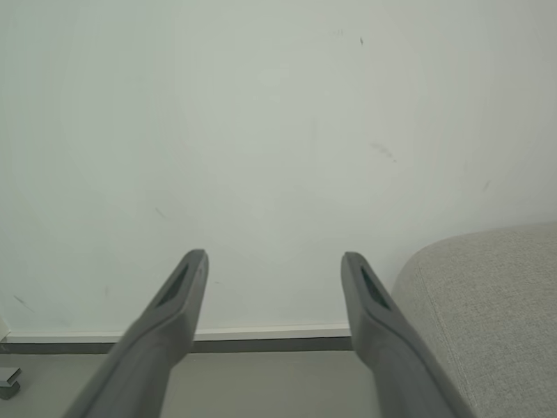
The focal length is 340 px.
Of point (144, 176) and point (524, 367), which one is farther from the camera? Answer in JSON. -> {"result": "point (144, 176)"}
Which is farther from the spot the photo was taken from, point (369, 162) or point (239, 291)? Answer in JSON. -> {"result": "point (239, 291)"}
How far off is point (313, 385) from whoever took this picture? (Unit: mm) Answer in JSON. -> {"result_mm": 665}
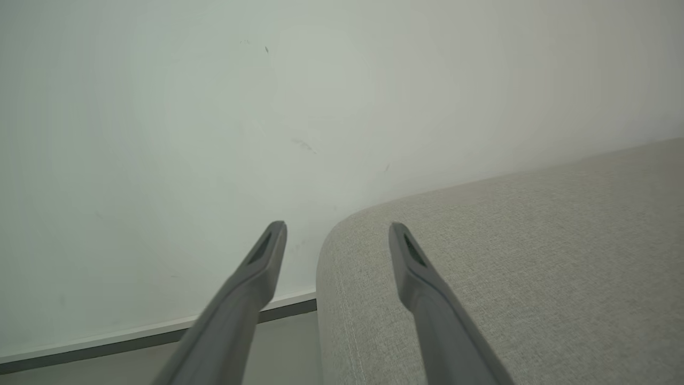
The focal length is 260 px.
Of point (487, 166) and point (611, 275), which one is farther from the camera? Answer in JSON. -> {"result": "point (487, 166)"}
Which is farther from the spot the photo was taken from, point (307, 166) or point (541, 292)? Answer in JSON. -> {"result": "point (307, 166)"}
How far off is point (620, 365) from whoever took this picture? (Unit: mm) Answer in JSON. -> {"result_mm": 146}
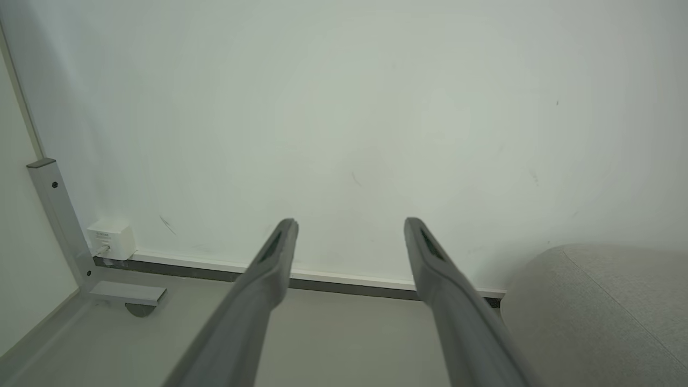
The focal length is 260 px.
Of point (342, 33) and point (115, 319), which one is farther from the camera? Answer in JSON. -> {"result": "point (115, 319)"}
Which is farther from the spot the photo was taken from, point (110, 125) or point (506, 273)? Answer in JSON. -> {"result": "point (506, 273)"}
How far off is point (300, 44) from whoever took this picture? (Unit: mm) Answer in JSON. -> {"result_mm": 503}
